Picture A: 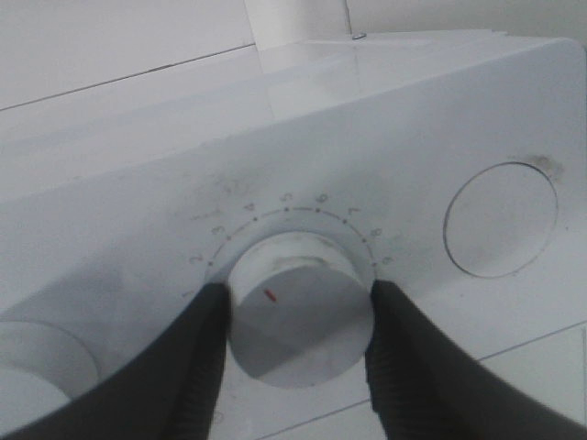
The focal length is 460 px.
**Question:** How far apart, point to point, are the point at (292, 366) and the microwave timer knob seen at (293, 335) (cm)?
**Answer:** 0.9

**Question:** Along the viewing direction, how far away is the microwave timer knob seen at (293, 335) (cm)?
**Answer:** 11.0

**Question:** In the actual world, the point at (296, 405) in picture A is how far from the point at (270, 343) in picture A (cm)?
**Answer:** 4.2

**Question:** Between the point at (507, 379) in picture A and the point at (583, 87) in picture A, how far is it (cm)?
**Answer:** 9.4

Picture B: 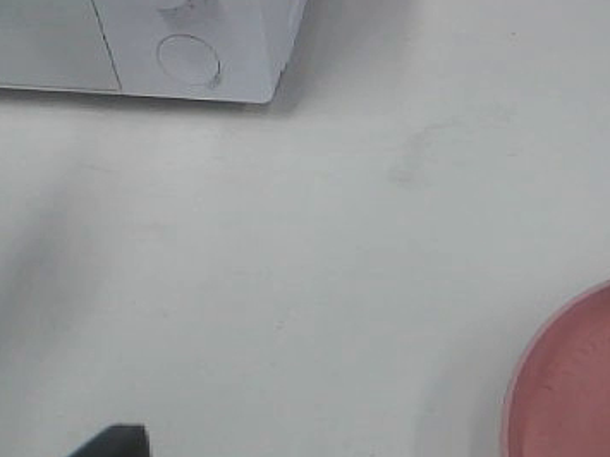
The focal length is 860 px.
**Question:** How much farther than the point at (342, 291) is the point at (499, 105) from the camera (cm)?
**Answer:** 8.9

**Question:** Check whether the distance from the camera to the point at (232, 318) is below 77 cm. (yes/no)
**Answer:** yes

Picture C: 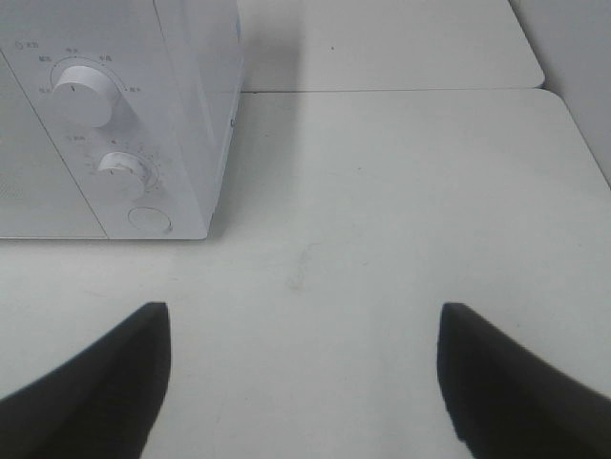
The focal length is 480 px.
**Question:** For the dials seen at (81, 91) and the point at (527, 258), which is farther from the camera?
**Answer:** point at (527, 258)

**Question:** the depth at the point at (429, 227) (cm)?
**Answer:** 46.0

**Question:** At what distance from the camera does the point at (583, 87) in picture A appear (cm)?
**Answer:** 12.2

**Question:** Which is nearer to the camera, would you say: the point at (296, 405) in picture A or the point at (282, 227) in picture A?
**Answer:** point at (282, 227) in picture A

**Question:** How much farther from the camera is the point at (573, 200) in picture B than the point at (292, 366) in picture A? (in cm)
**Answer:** 35.7

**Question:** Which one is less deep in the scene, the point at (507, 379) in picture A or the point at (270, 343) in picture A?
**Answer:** point at (270, 343) in picture A

